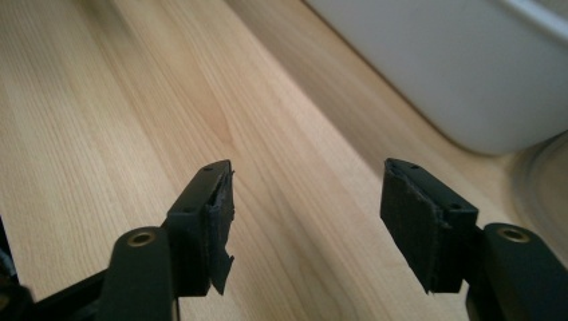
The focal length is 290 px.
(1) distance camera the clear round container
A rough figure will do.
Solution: 151 mm
